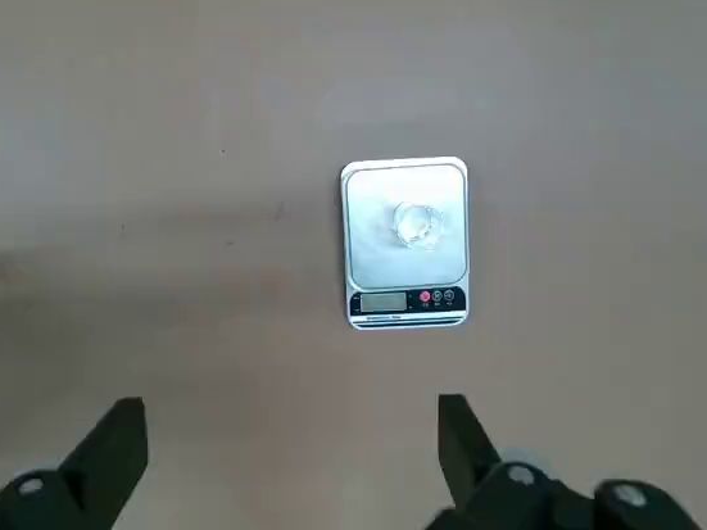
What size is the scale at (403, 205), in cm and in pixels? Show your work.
Actual span ≈ 20.1 cm
Edges: (403, 160), (410, 328)
Span in the image = √((410 - 403)² + (328 - 160)²) = 168 px
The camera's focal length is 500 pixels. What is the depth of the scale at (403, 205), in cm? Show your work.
Distance = focal length · actual span / span in the image = 500 · 20.1 / 168 = 59.8 cm
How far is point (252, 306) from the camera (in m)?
0.617
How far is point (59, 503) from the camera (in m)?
0.094
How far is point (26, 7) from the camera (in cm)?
57.1
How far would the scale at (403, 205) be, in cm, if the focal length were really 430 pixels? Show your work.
Distance = focal length · actual span / span in the image = 430 · 20.1 / 168 = 51.4 cm
